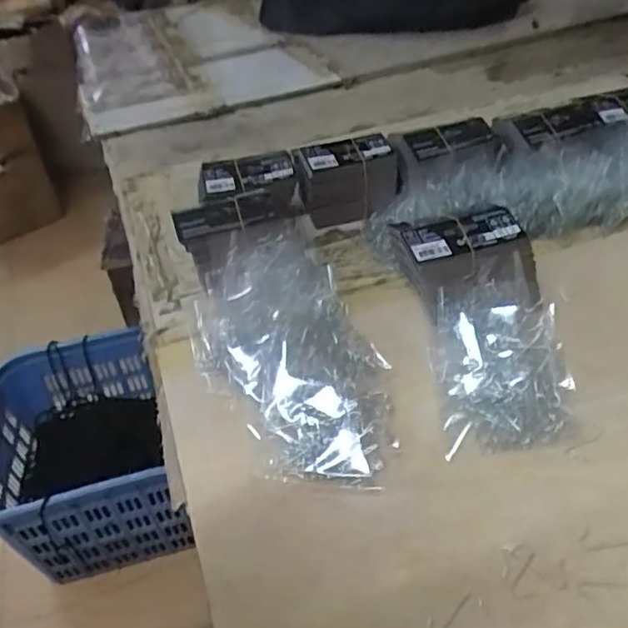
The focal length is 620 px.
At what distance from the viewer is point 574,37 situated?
3.707ft

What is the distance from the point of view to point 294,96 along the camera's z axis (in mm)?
1088

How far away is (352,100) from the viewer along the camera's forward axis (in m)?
0.986

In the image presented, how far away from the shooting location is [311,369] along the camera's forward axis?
1.552 ft

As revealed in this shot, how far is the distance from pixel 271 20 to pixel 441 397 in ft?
4.259

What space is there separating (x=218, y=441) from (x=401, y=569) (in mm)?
163

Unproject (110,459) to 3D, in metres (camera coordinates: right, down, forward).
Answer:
(-0.422, 0.301, 1.281)

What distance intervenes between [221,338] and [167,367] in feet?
0.215

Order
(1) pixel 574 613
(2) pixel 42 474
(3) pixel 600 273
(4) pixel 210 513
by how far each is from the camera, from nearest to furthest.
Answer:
1. (1) pixel 574 613
2. (4) pixel 210 513
3. (3) pixel 600 273
4. (2) pixel 42 474

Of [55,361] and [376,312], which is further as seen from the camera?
[55,361]

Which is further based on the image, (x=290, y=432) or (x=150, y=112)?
(x=150, y=112)

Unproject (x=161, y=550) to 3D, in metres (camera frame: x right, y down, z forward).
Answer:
(-0.281, 0.435, 1.135)

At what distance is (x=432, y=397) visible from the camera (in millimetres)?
460

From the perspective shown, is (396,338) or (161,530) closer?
(396,338)

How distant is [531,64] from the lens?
113.0 cm

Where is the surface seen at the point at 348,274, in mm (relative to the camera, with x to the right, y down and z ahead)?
(34, -39, 610)

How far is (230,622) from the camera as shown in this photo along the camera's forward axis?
34.7 cm

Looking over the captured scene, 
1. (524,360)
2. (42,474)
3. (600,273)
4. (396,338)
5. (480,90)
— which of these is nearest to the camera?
(524,360)

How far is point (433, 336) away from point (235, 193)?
27.1 cm

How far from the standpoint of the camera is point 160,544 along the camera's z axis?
112.9 cm

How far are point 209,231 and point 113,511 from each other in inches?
25.71

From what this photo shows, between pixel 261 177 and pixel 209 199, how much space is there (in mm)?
59

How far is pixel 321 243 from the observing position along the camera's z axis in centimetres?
66.1
